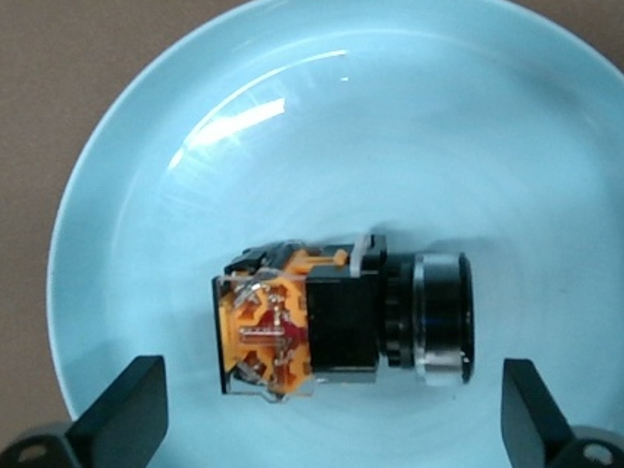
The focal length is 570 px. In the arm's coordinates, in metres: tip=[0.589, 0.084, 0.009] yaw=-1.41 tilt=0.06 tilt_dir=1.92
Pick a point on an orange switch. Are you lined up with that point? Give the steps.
Orange switch: at (336, 323)
Where the gripper would land: (338, 374)
Offset right in the image ≈ 0.003 m
Offset up in the image ≈ 0.027 m
Image right, in the arm's axes = (cos(yaw), sin(yaw)) = (cos(-1.41), sin(-1.41)) = (0.160, -0.987)
Image up, in the arm's axes = (-sin(yaw), cos(yaw)) = (0.987, 0.160)
Move = offset right × image right + offset up × image up = 0.003 × (0.160, -0.987) + 0.027 × (0.987, 0.160) = (0.027, 0.001) m
New position = tip + move = (0.589, 0.084) + (0.027, 0.001) = (0.616, 0.085) m
Distance to move = √(0.027² + 0.001²) = 0.027 m
Lined up (within 0.02 m)? 0.027 ≥ 0.02, so no
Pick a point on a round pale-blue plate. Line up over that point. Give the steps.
Round pale-blue plate: at (571, 169)
Where the gripper would land: (338, 374)
Offset right in the image ≈ 0.067 m
Offset up in the image ≈ 0.062 m
Image right, in the arm's axes = (cos(yaw), sin(yaw)) = (cos(-1.41), sin(-1.41)) = (0.160, -0.987)
Image up, in the arm's axes = (-sin(yaw), cos(yaw)) = (0.987, 0.160)
Move = offset right × image right + offset up × image up = 0.067 × (0.160, -0.987) + 0.062 × (0.987, 0.160) = (0.072, -0.056) m
New position = tip + move = (0.589, 0.084) + (0.072, -0.056) = (0.661, 0.028) m
Distance to move = √(0.072² + (-0.056)²) = 0.091 m
Lined up to begin with (within 0.02 m)? 0.091 ≥ 0.02, so no
